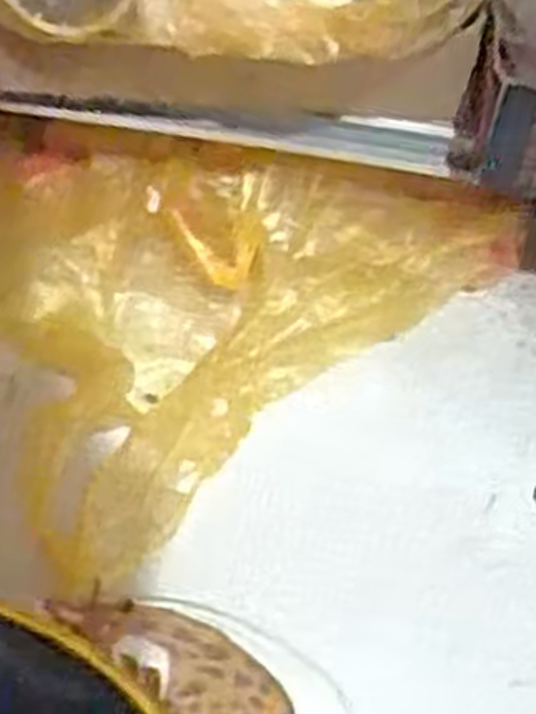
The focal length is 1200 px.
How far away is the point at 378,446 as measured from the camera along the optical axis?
0.703 meters

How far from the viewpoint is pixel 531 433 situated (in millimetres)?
712

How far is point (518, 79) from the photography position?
0.530 m

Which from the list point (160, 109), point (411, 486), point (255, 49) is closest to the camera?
point (255, 49)

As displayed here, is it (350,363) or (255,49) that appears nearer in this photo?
(255,49)

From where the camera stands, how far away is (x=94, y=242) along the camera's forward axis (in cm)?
72.3

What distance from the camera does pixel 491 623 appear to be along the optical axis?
2.169 ft

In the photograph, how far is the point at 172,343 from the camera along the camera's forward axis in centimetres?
73.1

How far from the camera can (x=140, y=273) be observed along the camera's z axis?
2.382 feet

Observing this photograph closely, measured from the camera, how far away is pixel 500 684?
0.645 metres

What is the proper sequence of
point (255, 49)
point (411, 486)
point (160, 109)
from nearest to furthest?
point (255, 49), point (160, 109), point (411, 486)

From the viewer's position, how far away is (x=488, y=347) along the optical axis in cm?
73.6

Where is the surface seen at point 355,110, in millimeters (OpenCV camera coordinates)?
(45, -128, 613)

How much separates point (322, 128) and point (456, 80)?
7.6 centimetres

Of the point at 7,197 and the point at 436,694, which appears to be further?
the point at 7,197

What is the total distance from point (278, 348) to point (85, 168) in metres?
0.159

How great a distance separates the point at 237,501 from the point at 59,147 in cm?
23.3

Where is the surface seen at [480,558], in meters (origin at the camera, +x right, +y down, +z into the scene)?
(0.119, 0.112, 0.678)

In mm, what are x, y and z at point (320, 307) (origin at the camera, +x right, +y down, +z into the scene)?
(30, -29, 684)

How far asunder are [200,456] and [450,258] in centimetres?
18.4

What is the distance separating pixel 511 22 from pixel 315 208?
7.54 inches

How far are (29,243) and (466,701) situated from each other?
36.5 cm

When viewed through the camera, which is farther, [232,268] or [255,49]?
[232,268]
